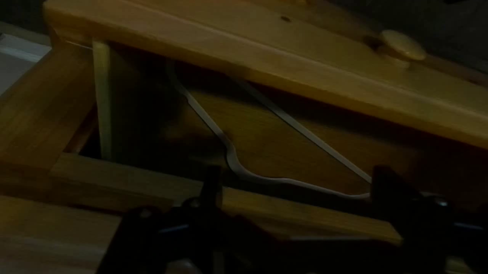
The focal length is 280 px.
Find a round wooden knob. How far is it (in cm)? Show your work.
Position in the image: (402, 50)
Opposite edges: (380, 35), (417, 60)
Apparent size = √((417 - 380)² + (60 - 35)²) = 45 px
Real size ≈ 3.9 cm
Depth = focal length × real size / apparent size = 280 × 3.9 / 45 = 24.3 cm
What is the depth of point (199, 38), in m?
0.194
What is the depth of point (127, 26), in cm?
18.1
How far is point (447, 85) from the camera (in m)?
0.262
